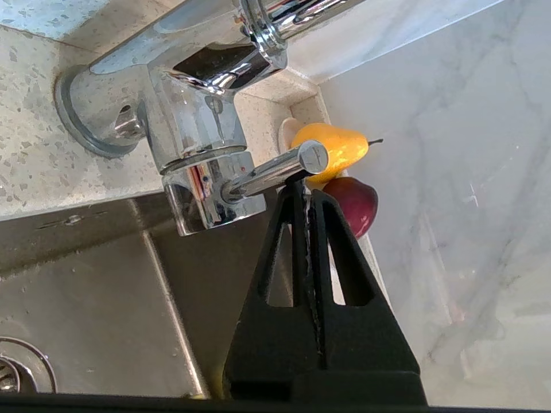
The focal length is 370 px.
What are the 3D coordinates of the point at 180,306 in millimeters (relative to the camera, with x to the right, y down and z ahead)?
(-132, 139, 510)

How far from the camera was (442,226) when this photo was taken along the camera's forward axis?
1.706 feet

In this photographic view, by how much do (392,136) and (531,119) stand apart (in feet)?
0.547

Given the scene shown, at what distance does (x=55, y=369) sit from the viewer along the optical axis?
0.338 metres

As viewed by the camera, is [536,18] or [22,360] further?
[536,18]

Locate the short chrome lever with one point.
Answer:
(275,170)

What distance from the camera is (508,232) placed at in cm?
49.1

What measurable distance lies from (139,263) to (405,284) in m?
0.375

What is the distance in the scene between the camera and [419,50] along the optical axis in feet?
1.656

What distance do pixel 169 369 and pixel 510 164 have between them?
508mm

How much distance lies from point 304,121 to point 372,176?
0.424 feet

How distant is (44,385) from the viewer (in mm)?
325

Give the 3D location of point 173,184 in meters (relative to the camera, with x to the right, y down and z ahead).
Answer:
(-0.056, -0.012, 0.203)

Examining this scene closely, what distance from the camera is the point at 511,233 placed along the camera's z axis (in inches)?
19.28

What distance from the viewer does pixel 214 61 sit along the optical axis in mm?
201

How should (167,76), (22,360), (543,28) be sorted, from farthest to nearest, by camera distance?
1. (543,28)
2. (22,360)
3. (167,76)

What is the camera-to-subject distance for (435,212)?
0.522m

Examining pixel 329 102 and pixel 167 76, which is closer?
pixel 167 76
